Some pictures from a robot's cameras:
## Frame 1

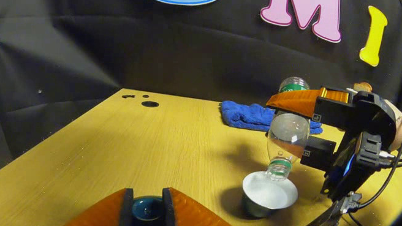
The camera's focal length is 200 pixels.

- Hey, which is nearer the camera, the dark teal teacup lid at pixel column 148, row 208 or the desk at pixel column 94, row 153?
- The dark teal teacup lid.
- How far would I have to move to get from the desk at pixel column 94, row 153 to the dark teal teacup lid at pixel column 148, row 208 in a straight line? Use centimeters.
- Approximately 23.0 centimetres.
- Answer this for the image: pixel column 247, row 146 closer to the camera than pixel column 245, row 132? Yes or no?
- Yes.
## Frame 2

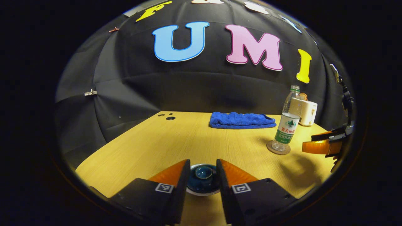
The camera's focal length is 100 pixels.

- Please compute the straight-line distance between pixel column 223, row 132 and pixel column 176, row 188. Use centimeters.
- Approximately 34.9 centimetres.
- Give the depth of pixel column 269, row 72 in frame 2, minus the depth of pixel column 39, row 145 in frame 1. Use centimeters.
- 16.1 centimetres.
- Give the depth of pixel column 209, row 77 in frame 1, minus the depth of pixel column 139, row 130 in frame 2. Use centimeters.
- 25.6 centimetres.
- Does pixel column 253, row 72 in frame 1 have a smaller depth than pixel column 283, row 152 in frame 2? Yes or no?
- No.
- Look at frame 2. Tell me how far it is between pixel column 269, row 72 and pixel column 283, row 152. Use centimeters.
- Approximately 46.4 centimetres.
